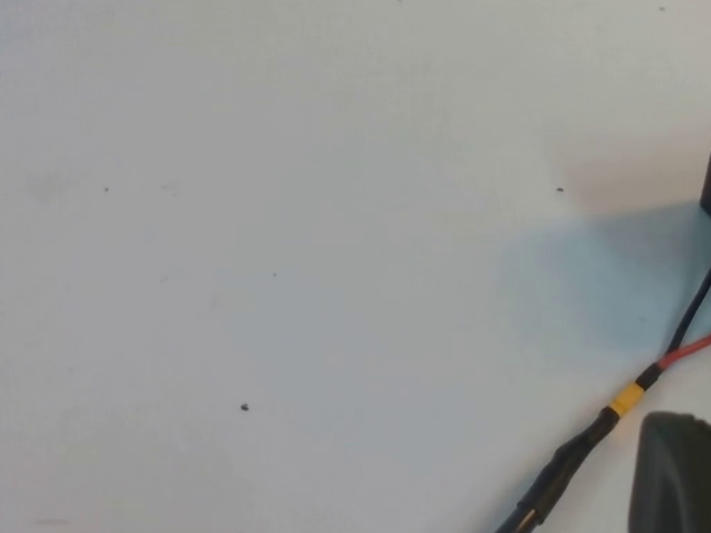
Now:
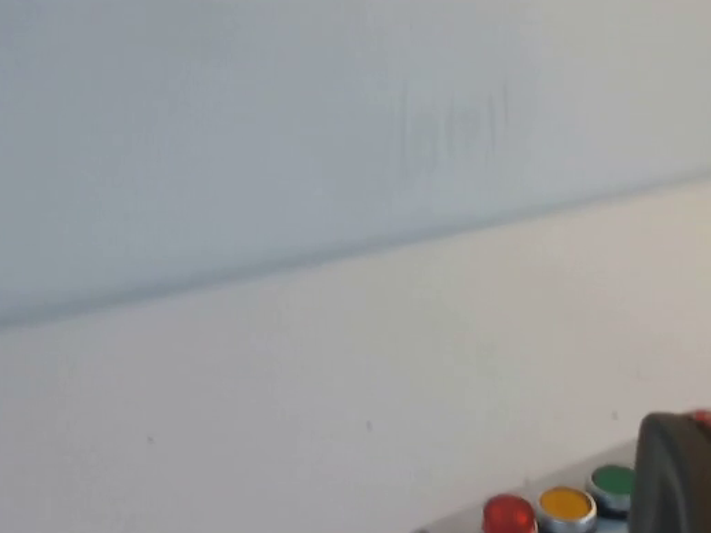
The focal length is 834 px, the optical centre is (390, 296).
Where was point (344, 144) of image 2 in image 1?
out of view
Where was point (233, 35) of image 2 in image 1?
out of view
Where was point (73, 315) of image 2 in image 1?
out of view
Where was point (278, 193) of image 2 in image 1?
out of view
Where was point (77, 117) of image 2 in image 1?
out of view
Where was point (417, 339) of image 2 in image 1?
out of view
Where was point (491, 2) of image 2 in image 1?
out of view
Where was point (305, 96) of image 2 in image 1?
out of view
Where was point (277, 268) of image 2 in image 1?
out of view
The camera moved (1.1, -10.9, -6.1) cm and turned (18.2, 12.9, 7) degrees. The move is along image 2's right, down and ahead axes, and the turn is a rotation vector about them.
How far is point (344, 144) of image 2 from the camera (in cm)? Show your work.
Match in image 1: out of view, so can't triangulate
Depth: about 71.0 cm
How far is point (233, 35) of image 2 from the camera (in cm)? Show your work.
Match in image 1: out of view, so can't triangulate
Depth: about 63.2 cm
